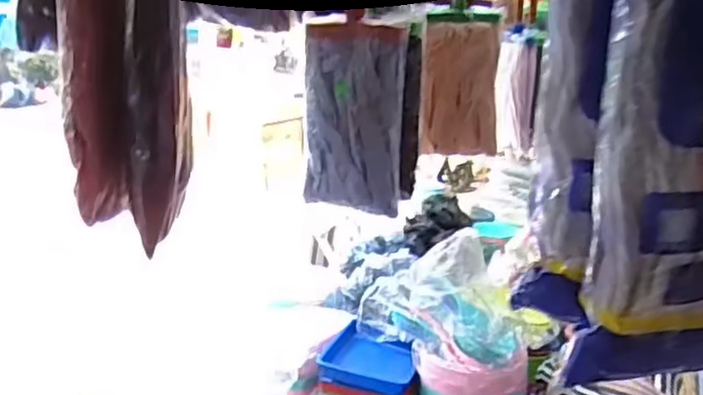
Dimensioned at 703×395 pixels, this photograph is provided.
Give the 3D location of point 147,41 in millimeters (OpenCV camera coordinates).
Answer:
(-169, -129, 554)

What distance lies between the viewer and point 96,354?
8.201 feet

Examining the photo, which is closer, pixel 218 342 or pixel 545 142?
pixel 545 142

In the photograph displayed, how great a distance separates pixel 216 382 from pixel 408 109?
6.067 ft

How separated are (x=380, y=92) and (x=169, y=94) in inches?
16.04

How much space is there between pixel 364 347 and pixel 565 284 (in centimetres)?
151.3

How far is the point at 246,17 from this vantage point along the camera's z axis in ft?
5.092

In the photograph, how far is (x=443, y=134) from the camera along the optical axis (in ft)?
4.235

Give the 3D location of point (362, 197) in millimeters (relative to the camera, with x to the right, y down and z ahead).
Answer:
(16, -1, 972)

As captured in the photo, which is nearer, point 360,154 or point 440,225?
point 360,154

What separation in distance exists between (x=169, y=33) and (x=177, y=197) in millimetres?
149

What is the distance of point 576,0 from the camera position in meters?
0.450

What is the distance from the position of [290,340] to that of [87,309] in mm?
789

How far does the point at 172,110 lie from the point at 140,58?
51mm

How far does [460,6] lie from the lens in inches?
48.17

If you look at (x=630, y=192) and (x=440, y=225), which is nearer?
(x=630, y=192)

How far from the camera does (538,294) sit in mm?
501

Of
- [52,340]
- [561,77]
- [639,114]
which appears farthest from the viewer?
[52,340]

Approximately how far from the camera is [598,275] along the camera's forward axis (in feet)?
1.439

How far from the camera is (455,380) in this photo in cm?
169.7

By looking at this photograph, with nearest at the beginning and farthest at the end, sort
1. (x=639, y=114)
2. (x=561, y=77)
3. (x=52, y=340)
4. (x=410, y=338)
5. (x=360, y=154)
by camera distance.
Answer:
1. (x=639, y=114)
2. (x=561, y=77)
3. (x=360, y=154)
4. (x=410, y=338)
5. (x=52, y=340)

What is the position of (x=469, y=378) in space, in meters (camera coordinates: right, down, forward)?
(0.294, 0.453, 1.674)

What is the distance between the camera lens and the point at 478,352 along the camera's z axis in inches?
68.02
